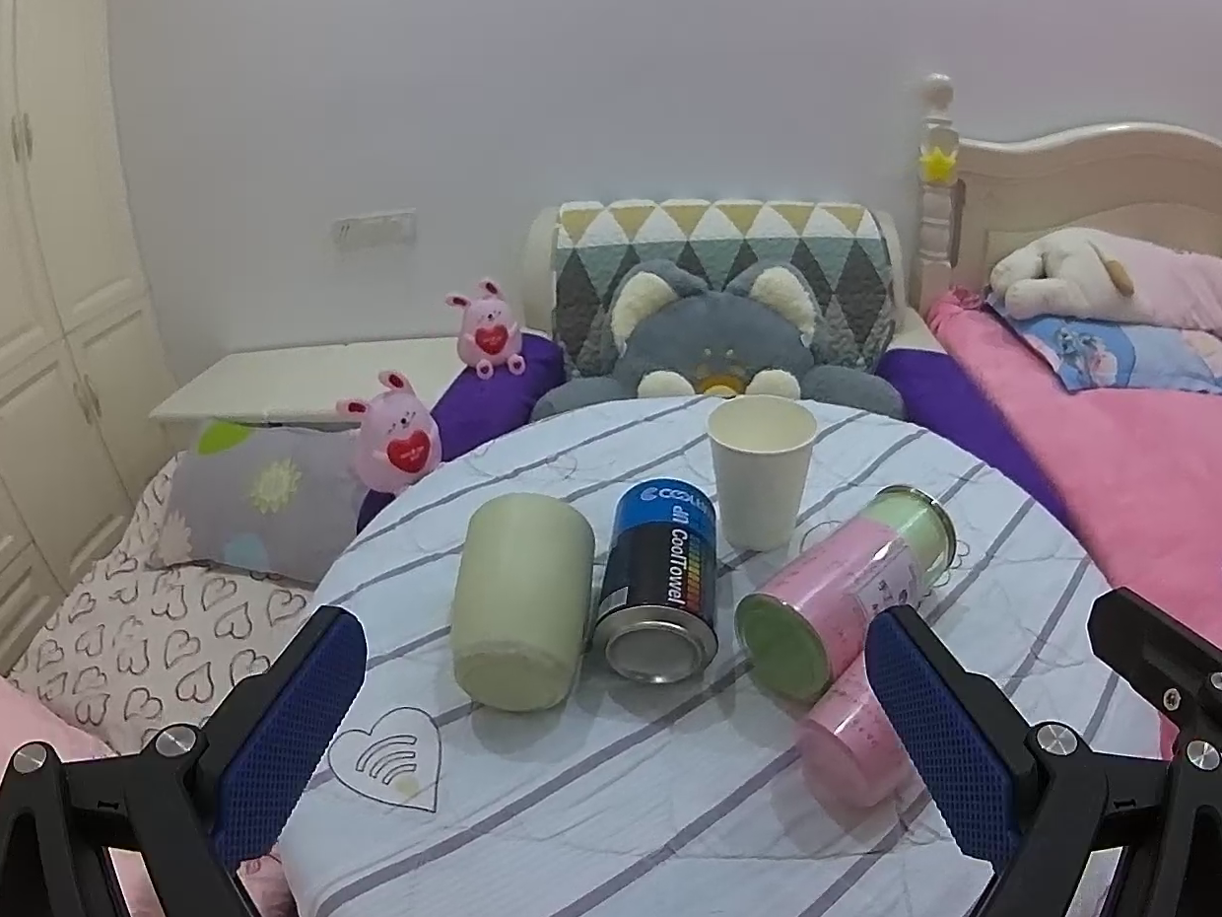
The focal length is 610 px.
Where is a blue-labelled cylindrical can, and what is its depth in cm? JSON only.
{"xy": [654, 630], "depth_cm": 28.4}
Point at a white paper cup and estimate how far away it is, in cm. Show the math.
Location: (759, 439)
Opposite edges: (762, 395), (762, 550)
Span in pixels = 550 - 395 = 155 px
True span ≈ 10.3 cm
Depth = focal length × true span / span in pixels = 610 × 10.3 / 155 = 40.5 cm
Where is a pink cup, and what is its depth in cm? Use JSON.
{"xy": [851, 754], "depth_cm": 21.0}
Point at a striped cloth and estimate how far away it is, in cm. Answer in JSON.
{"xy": [616, 880], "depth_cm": 21.0}
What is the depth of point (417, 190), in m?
1.281
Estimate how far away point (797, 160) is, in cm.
112.8
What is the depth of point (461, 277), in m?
1.386
